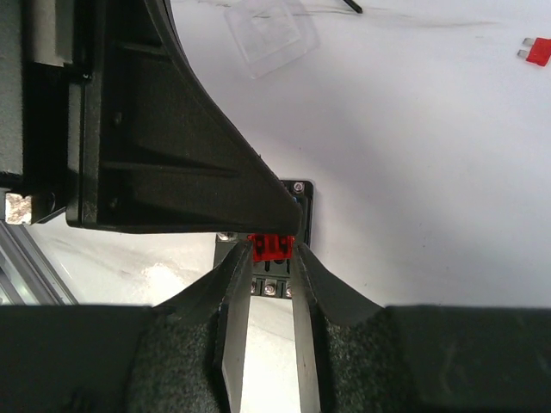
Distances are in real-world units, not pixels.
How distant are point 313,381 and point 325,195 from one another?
0.190 metres

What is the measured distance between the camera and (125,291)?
267mm

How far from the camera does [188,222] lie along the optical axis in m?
0.125

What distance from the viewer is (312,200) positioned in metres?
0.246

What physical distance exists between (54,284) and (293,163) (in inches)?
8.84

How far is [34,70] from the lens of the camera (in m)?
0.091

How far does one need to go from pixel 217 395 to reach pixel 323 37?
0.273m

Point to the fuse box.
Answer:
(303, 200)

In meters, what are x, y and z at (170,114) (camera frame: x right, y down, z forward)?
(-0.038, -0.033, 0.117)

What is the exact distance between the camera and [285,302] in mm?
238

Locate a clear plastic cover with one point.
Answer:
(267, 34)

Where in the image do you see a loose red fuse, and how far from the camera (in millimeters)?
[535,52], 232 millimeters

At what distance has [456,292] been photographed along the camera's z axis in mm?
216

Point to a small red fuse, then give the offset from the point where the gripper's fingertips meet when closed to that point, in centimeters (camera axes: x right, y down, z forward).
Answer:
(274, 247), offset (0.4, -0.1, -0.2)

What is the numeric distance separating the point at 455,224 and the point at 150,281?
226mm

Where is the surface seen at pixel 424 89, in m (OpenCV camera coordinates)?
(0.106, -0.087, 0.245)

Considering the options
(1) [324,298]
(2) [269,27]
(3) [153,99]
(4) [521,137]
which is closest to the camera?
(1) [324,298]

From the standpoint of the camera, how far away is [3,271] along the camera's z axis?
29.6cm

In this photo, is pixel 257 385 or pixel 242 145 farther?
pixel 257 385

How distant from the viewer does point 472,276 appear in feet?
0.706

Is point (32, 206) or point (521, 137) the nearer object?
point (32, 206)
